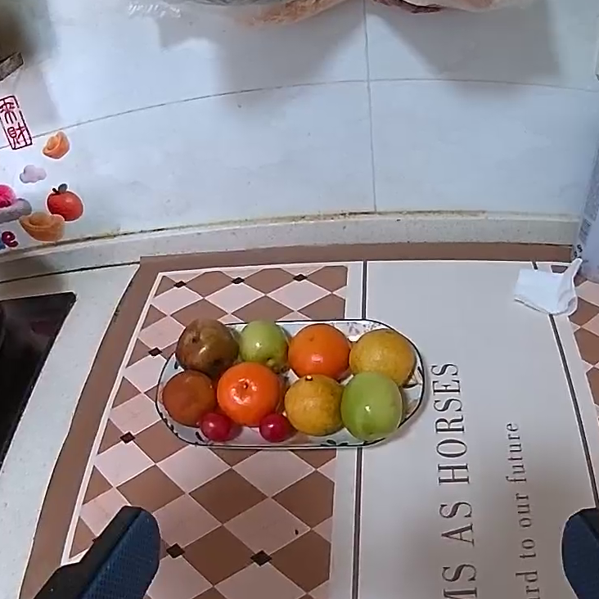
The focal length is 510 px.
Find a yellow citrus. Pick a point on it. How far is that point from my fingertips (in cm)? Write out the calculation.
Where the fingertips would meet: at (363, 509), depth ≈ 12.9 cm
Yellow citrus: at (382, 355), depth ≈ 47.2 cm
Ahead = object depth - fingertip depth = 47.2 - 12.9 = 34.3 cm
Right of the fingertips ≈ 2.0 cm
Down from the fingertips ≈ -5.0 cm
Total distance = sqrt(ahead^2 + right^2 + down^2) = sqrt(34.3^2 + 2.0^2 + (-5.0)^2) = 34.7 cm
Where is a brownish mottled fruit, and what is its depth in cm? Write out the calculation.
Pixel: (207, 344)
Edge pixels: (179, 338), (238, 357)
Span in pixels = sqrt((238 - 179)^2 + (357 - 338)^2) = 62 px
Physical span ≈ 6.5 cm
Distance = focal length * physical span / span in pixels = 510 * 6.5 / 62 = 53.5 cm
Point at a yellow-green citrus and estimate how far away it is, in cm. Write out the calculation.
Pixel: (313, 403)
Edge pixels: (313, 376), (313, 435)
Span in pixels = 435 - 376 = 59 px
Physical span ≈ 5.4 cm
Distance = focal length * physical span / span in pixels = 510 * 5.4 / 59 = 46.7 cm
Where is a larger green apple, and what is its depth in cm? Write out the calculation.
Pixel: (371, 406)
Edge pixels: (355, 375), (386, 436)
Span in pixels = sqrt((386 - 355)^2 + (436 - 375)^2) = 68 px
Physical span ≈ 6.0 cm
Distance = focal length * physical span / span in pixels = 510 * 6.0 / 68 = 45.0 cm
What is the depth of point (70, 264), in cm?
69.2
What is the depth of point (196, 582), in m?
0.407
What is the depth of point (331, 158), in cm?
58.5
